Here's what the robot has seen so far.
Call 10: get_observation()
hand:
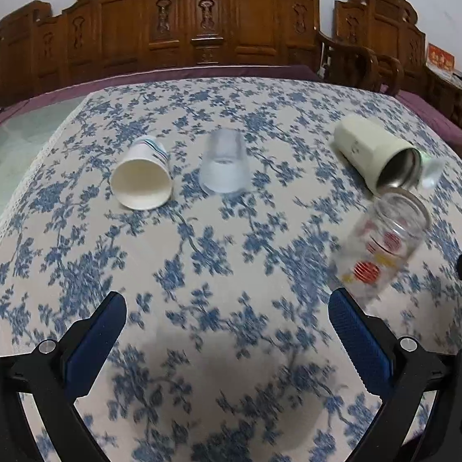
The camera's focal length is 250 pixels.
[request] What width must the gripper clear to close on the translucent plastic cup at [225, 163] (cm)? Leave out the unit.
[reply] 5.6
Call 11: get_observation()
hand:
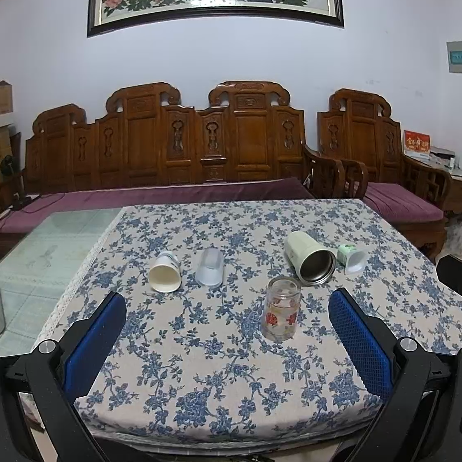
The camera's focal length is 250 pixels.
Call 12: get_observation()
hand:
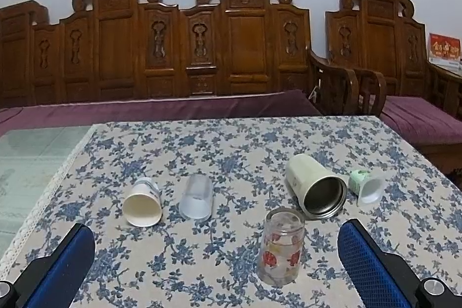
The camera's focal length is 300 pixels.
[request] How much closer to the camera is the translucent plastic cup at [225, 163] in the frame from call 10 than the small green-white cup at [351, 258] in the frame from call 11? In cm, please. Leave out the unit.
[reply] 26.0
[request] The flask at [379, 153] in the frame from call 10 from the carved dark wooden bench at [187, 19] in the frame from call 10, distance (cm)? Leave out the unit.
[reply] 123.4
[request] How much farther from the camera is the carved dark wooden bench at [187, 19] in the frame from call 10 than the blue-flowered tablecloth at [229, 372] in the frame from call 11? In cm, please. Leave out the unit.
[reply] 62.7
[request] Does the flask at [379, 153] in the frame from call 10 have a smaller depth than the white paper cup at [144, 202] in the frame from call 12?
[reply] Yes.
